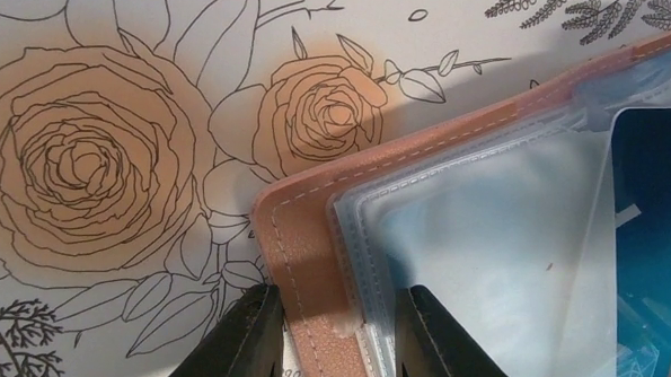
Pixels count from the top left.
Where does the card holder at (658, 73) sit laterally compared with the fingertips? Right: 7.8 centimeters
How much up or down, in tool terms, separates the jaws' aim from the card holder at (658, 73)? Up: 3.5 centimeters
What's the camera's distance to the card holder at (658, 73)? About 11.9 centimeters
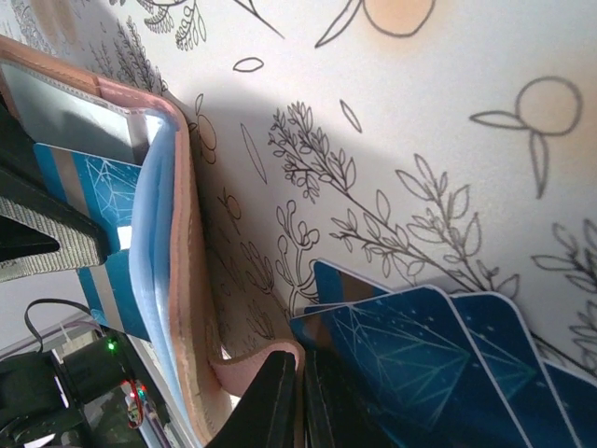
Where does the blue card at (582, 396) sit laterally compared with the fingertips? Right: 3.4 centimeters
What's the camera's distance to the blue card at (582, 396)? About 4.9 centimeters
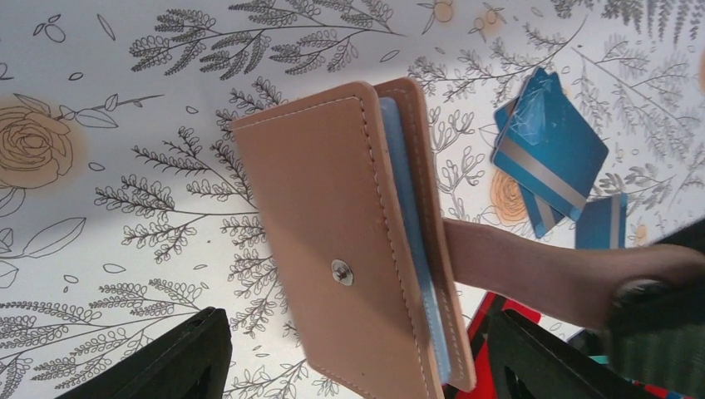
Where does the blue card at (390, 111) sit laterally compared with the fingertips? Right: 0.7 centimeters
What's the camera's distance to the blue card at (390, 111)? About 8.9 centimeters
